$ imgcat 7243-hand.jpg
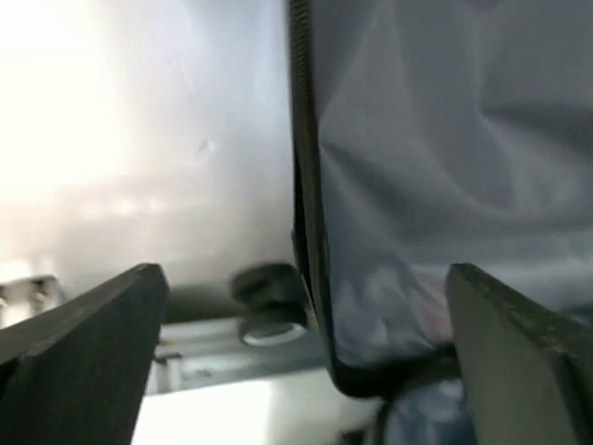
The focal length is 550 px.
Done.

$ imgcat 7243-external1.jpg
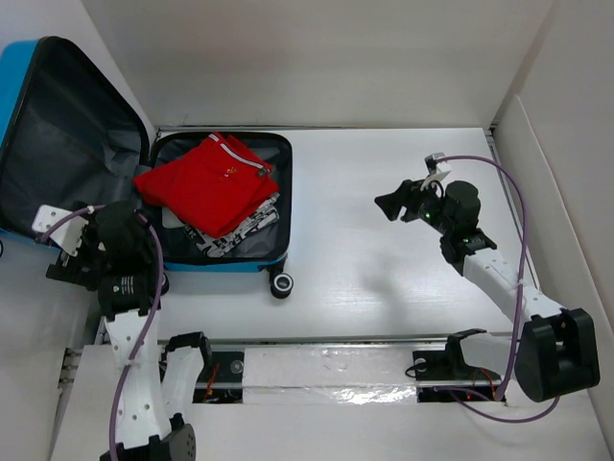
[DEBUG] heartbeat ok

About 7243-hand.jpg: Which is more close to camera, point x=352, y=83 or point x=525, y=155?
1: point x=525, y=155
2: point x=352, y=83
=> 2
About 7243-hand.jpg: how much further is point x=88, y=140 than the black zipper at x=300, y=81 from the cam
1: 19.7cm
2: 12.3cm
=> 2
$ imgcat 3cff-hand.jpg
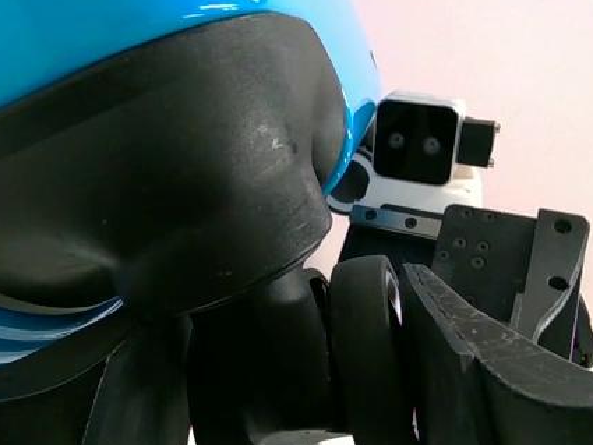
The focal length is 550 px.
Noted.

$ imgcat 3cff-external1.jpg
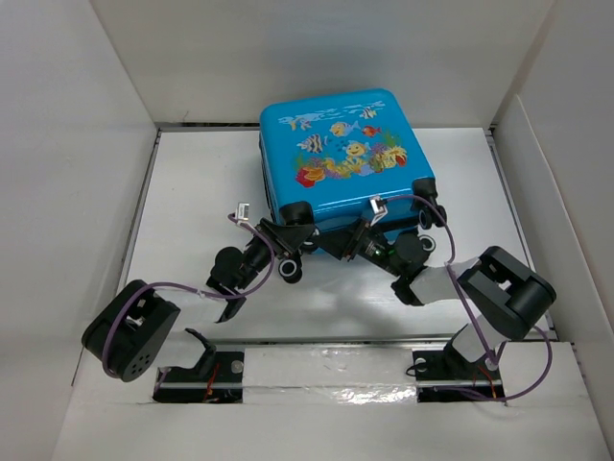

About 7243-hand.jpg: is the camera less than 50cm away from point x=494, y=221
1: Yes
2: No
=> 1
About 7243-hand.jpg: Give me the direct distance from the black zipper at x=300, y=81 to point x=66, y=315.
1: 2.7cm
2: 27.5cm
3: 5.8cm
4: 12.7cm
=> 4
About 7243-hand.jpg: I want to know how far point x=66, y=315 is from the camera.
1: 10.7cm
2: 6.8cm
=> 1
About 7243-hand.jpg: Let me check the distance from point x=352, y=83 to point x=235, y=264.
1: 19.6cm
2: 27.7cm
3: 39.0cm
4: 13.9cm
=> 2
